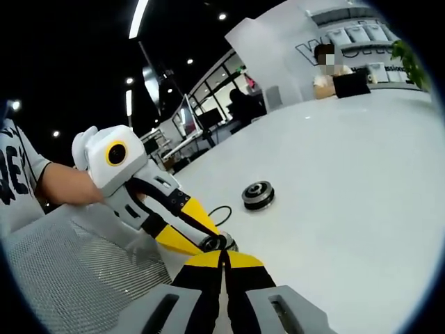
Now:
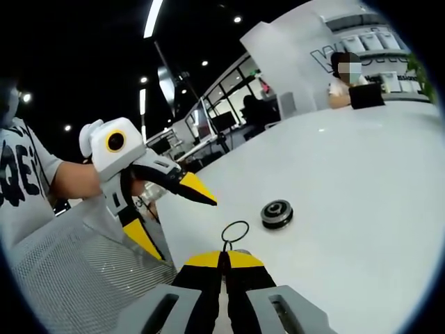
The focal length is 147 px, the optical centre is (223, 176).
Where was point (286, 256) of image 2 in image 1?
[269, 235]
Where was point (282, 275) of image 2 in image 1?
[265, 254]
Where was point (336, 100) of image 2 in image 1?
[321, 91]
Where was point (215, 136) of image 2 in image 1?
[201, 131]
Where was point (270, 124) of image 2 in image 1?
[256, 118]
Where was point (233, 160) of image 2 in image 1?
[219, 153]
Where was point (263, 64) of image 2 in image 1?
[248, 60]
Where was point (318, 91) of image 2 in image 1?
[303, 84]
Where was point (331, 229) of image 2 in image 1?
[314, 206]
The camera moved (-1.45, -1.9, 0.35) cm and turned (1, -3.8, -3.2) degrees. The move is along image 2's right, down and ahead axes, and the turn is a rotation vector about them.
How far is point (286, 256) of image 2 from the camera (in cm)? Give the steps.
Match in image 1: (269, 235)
Lens distortion: too large to triangulate
Depth ~ 12.9 cm
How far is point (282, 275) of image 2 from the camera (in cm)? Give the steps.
Match in image 1: (265, 254)
Lens distortion: too large to triangulate
Depth ~ 11.1 cm
